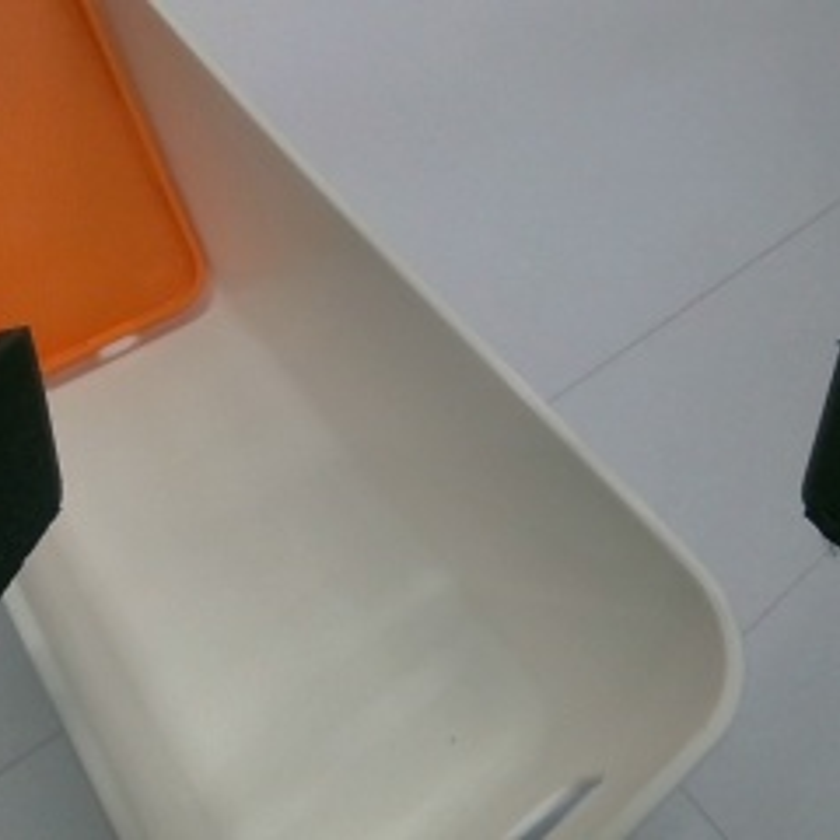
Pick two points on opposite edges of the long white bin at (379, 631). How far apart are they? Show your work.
Actual span: about 9.7 cm
Opposite edges: (62, 713), (461, 326)
Span in the image = sqrt((461 - 62)^2 + (713 - 326)^2) = 556 px
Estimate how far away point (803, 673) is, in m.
0.218
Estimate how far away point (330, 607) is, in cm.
21.3
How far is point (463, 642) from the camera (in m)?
0.211
